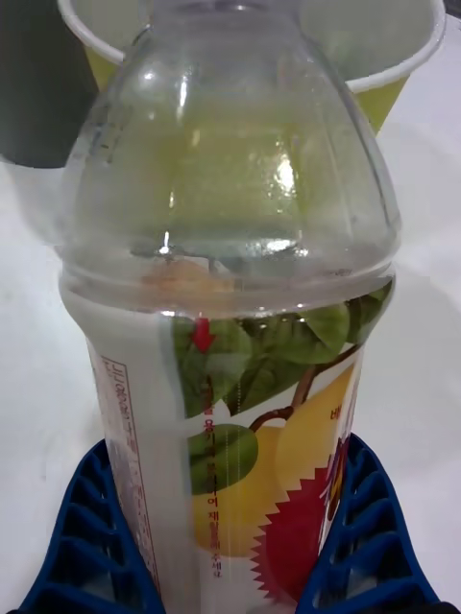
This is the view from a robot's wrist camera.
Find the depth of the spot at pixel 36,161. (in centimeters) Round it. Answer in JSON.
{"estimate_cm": 44}
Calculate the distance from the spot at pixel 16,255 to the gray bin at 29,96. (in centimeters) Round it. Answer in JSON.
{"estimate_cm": 16}
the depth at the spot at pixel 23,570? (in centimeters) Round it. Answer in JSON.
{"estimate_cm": 25}
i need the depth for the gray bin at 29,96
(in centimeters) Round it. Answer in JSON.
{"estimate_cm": 36}
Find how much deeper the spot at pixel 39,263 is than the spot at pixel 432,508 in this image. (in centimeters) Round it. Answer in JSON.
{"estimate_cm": 9}
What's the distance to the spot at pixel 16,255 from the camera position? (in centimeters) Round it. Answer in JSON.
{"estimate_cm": 38}
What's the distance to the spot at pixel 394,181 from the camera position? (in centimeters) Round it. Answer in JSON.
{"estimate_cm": 47}
